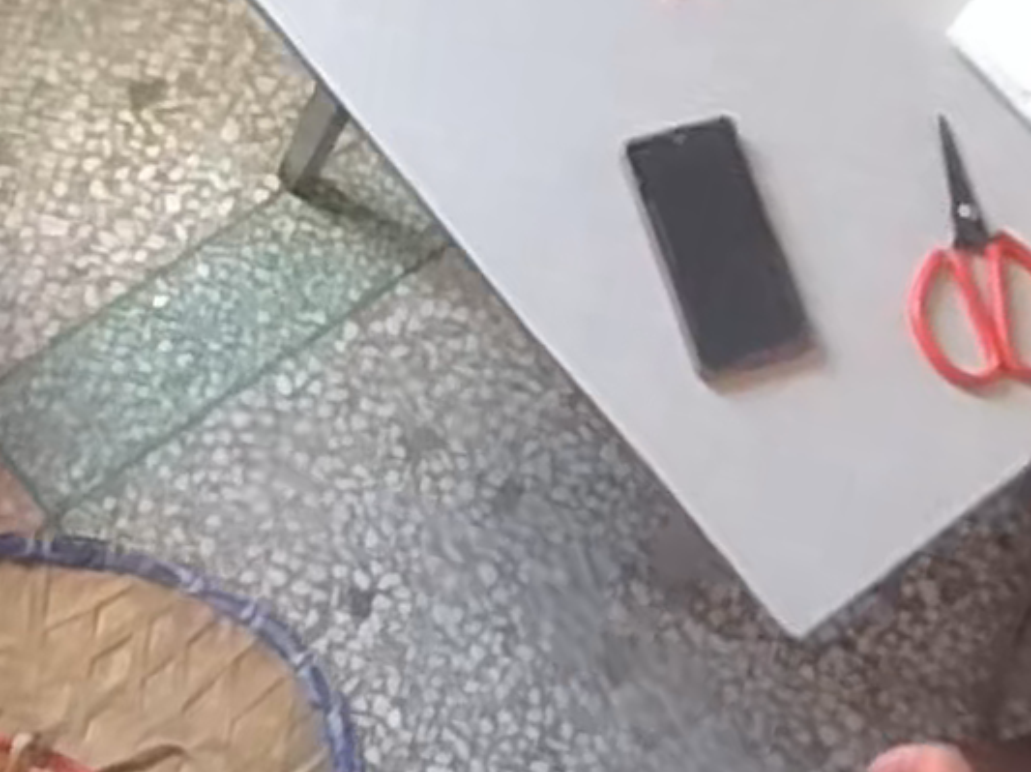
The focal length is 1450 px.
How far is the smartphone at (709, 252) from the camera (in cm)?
91.2
